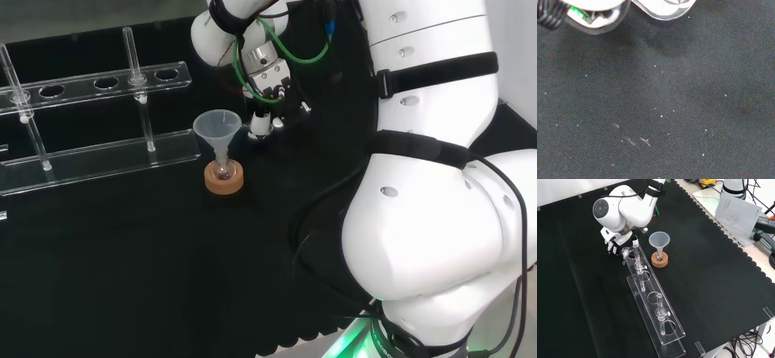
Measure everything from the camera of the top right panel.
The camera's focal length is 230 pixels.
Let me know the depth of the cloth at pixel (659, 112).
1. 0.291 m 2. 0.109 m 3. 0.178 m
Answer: 2
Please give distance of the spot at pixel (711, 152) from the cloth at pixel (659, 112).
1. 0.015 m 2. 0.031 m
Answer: 2
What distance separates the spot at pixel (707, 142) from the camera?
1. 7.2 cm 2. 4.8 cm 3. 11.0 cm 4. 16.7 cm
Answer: 3
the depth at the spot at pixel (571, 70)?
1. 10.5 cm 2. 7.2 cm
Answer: 1
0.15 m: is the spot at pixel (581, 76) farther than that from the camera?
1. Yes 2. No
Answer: 2
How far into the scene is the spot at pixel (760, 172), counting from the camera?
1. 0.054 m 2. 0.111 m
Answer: 2
